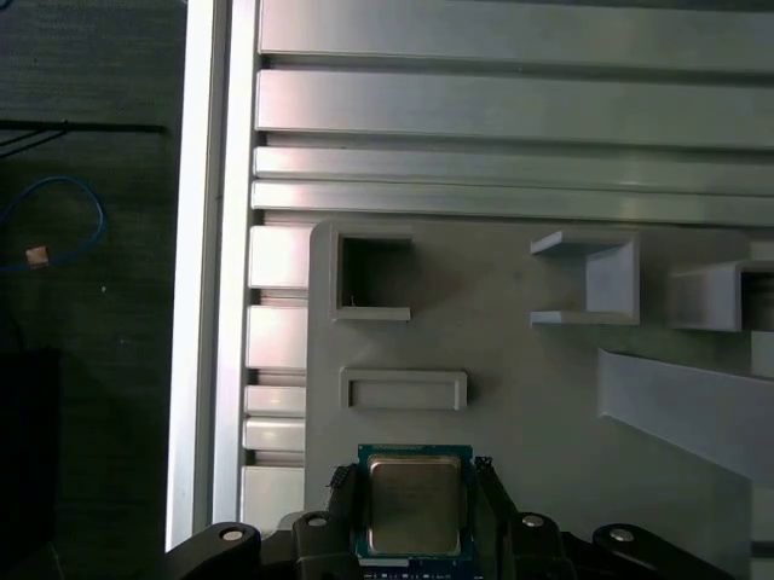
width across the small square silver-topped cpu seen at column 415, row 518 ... 2.9 centimetres
